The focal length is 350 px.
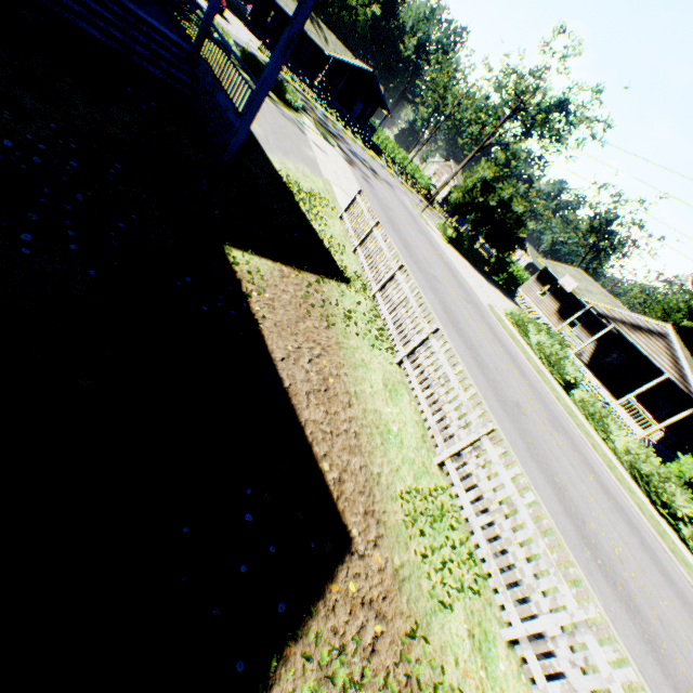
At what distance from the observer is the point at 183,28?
12.1m

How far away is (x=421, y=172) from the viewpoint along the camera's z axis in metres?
50.2

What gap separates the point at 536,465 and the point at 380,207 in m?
16.6

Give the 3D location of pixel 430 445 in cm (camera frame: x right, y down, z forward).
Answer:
(161, 190, 664)

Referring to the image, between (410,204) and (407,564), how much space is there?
109 ft

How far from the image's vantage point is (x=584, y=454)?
1391cm

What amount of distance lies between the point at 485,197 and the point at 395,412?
3105 cm

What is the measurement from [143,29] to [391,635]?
14.6 m

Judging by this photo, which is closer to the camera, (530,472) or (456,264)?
(530,472)

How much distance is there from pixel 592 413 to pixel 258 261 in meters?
19.6

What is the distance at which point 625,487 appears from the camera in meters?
14.2

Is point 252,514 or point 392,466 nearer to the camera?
point 252,514

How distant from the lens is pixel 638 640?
696 centimetres

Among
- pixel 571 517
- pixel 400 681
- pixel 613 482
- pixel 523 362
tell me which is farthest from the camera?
pixel 523 362

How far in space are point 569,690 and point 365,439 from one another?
3722mm

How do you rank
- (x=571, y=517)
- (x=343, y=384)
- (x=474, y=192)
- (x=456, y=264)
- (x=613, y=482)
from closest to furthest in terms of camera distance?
(x=343, y=384), (x=571, y=517), (x=613, y=482), (x=456, y=264), (x=474, y=192)

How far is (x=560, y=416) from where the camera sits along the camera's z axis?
51.2ft

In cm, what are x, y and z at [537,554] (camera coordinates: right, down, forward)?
(352, 384, 639)

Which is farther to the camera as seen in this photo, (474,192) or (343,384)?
(474,192)

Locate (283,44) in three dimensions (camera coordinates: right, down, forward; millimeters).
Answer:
(-1436, -6837, 7855)

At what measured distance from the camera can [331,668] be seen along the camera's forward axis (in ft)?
10.0

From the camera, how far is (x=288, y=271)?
7605 millimetres

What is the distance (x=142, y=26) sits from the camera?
31.9ft
